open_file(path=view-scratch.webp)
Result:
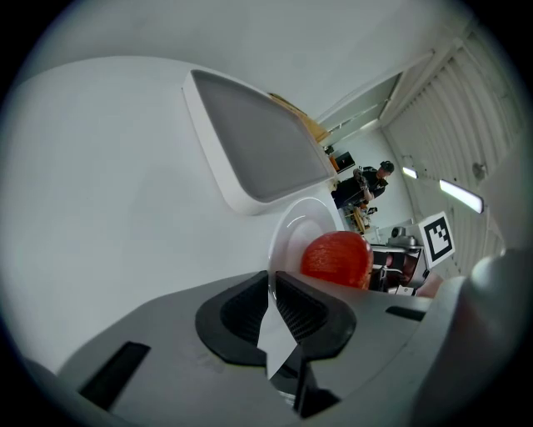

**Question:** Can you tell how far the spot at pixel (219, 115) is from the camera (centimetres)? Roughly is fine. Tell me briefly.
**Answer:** Close to 15 centimeters.

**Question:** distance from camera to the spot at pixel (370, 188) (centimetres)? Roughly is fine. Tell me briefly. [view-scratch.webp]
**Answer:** 142 centimeters.

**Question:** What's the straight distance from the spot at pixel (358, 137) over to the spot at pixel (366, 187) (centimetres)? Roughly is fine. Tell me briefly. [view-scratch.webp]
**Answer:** Roughly 372 centimeters in a straight line.

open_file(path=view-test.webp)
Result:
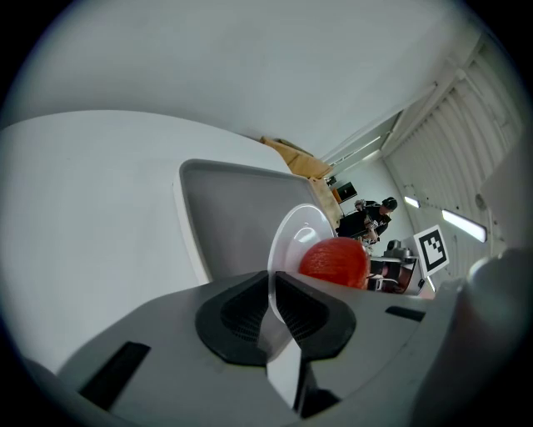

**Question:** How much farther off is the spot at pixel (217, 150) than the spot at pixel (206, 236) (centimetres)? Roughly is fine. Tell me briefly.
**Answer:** The spot at pixel (217, 150) is farther by 9 centimeters.

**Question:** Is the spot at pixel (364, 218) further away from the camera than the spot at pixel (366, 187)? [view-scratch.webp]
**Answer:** Yes.

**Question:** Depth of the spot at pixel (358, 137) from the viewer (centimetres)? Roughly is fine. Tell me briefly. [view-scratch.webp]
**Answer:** Somewhere near 356 centimeters.

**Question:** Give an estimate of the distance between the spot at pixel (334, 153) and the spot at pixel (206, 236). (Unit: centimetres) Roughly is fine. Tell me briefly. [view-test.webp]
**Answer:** Estimated: 153 centimeters.

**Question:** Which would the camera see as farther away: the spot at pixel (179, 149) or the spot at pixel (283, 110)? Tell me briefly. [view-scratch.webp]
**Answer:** The spot at pixel (283, 110) is further away.

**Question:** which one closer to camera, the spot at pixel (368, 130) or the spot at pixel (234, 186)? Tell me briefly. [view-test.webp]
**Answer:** Closer: the spot at pixel (234, 186)

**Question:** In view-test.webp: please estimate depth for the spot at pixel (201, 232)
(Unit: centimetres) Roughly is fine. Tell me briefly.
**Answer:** Around 13 centimeters.

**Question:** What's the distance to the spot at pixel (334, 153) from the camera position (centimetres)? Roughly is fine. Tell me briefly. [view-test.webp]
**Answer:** Close to 123 centimeters.

